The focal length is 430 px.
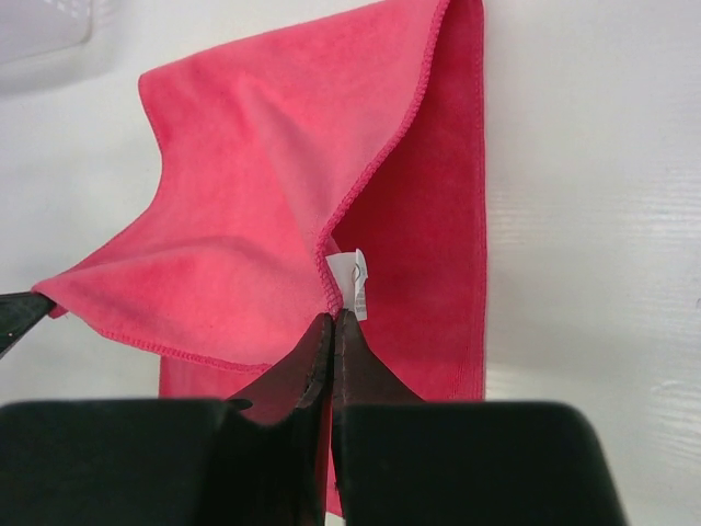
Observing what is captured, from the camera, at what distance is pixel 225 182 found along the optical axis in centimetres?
31.8

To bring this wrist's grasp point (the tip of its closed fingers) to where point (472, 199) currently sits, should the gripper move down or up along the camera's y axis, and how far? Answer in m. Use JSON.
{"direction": "up", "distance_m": 0.057}

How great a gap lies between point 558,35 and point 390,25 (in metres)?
0.10

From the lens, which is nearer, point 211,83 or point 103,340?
point 211,83

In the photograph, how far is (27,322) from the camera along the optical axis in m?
0.29

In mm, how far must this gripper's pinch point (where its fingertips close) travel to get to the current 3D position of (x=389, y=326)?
106

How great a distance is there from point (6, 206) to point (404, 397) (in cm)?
66.3

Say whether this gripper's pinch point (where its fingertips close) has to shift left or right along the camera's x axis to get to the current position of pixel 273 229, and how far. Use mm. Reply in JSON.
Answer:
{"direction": "left", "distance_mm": 46}

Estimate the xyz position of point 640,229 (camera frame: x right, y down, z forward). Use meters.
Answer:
(0.138, -0.018, 0.206)

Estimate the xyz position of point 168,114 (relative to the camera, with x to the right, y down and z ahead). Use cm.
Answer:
(-14.5, -11.9, 33.7)

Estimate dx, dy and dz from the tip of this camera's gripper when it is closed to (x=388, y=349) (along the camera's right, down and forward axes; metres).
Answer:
(0.026, 0.029, 0.102)

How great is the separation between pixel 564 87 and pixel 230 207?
22.2 cm

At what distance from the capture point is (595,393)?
0.22 meters

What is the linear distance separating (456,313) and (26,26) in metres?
0.56

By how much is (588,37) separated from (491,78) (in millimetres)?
49

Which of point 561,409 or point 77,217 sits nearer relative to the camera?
point 561,409

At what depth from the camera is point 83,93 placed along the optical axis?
0.46 m

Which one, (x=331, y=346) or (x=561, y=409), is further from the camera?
(x=331, y=346)

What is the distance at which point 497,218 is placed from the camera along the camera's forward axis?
0.24 metres

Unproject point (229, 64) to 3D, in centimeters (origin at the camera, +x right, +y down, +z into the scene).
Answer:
(-8.7, -14.3, 30.4)

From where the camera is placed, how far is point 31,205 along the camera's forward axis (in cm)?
51.7

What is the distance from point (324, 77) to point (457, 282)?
154 mm

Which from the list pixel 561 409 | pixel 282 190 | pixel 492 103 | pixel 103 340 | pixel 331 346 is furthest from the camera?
pixel 103 340

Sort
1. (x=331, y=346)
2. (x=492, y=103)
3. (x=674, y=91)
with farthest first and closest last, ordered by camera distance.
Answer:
1. (x=492, y=103)
2. (x=674, y=91)
3. (x=331, y=346)

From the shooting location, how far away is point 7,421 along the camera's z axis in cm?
3.3

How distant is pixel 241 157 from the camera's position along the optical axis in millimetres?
309

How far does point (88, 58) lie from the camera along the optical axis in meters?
0.45
